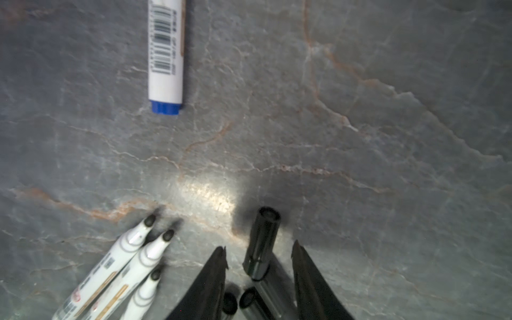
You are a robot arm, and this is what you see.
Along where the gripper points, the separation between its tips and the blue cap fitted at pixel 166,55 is 2.5cm.
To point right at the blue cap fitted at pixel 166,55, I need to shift 3.9cm to the left and 8.8cm up.
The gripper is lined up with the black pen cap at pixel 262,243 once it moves 0.3cm to the right and 0.7cm up.
